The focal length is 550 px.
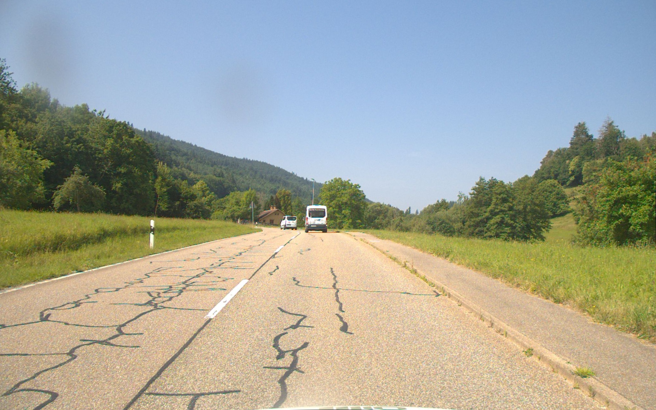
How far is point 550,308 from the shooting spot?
26.6ft

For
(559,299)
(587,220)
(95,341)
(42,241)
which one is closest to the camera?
(95,341)

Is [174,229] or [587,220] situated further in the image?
[587,220]

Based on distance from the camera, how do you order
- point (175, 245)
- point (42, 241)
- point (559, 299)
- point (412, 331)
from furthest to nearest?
point (175, 245) > point (42, 241) > point (559, 299) > point (412, 331)

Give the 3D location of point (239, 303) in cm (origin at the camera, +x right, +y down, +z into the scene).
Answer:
(-148, 153, 870)

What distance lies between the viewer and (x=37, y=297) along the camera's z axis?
905 centimetres

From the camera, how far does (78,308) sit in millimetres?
8116

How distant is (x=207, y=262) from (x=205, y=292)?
593 centimetres

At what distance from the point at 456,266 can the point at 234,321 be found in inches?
317

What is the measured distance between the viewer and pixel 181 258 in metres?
16.7

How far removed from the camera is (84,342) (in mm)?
6009

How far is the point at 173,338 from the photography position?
6350 mm

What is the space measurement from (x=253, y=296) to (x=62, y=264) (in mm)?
5857

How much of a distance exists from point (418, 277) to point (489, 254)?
3611 millimetres

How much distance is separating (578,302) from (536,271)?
2762mm

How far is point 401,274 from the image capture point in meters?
12.6

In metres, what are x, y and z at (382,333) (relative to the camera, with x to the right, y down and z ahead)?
(0.61, 1.55, 6.80)

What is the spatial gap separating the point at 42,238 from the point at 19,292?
618 centimetres

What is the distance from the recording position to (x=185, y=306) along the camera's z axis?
8201mm

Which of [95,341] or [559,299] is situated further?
[559,299]

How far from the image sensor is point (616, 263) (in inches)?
438

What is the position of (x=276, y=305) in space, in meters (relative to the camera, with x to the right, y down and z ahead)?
(-0.88, 1.53, 8.57)

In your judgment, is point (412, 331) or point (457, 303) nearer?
point (412, 331)
